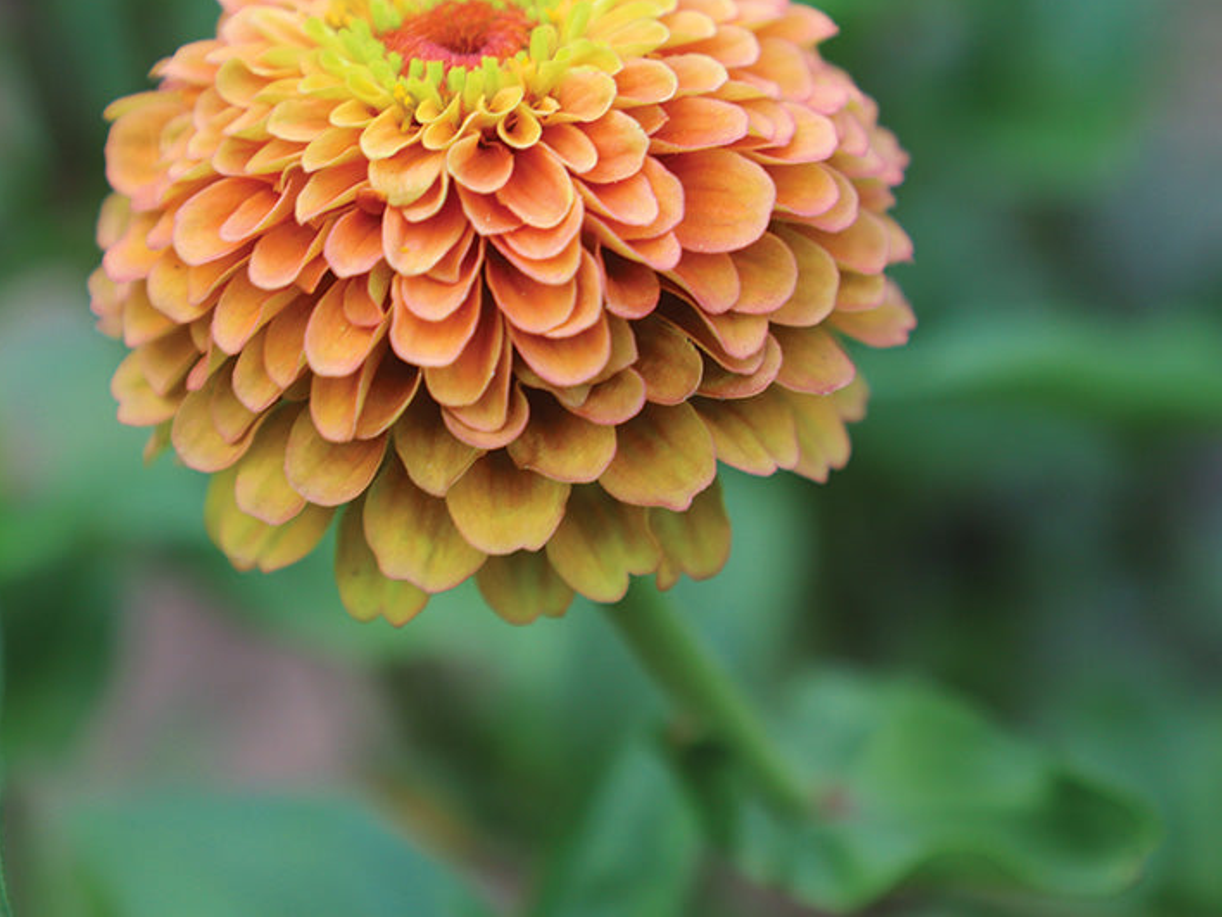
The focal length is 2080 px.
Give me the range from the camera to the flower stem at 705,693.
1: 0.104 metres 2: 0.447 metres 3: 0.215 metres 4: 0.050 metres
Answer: 3
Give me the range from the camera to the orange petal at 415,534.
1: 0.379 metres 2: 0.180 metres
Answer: 2
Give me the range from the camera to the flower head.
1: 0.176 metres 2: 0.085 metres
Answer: 1
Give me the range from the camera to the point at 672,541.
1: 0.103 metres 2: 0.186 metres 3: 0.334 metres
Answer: 2
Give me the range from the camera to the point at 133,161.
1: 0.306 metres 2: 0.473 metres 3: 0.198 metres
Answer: 3
